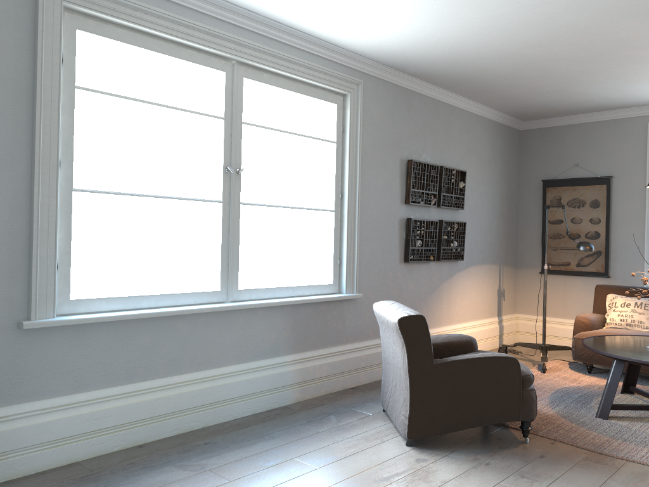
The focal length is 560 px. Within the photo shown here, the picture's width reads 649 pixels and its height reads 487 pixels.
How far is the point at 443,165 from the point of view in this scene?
574 centimetres

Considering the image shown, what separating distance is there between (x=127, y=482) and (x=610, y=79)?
5029mm

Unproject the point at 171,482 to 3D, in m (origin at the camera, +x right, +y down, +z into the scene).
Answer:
(-0.76, 1.20, 2.78)

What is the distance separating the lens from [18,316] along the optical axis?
282 centimetres

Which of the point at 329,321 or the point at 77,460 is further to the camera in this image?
the point at 329,321

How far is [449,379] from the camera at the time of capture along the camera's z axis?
10.9 feet

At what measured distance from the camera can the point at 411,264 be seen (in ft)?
17.5

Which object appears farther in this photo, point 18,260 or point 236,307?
point 236,307

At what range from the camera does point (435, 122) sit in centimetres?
562

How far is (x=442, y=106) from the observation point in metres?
5.69

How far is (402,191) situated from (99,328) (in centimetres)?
303

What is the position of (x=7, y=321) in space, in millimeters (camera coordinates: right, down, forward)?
(-1573, 406, 2786)

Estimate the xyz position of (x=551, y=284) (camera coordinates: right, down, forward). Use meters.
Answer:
(2.72, 0.53, 6.75)

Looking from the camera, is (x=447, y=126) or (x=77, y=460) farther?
(x=447, y=126)

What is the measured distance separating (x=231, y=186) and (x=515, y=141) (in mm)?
4418

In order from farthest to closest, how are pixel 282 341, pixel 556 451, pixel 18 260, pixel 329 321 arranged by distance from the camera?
pixel 329 321, pixel 282 341, pixel 556 451, pixel 18 260

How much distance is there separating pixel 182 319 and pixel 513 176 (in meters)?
4.84

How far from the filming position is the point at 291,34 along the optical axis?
410cm

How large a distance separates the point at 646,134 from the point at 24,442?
6335mm

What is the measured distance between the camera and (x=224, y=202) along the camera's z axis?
3.78m

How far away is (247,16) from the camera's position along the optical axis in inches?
149

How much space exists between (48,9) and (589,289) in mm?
5971

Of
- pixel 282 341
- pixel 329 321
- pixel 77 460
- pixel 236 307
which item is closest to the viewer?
pixel 77 460
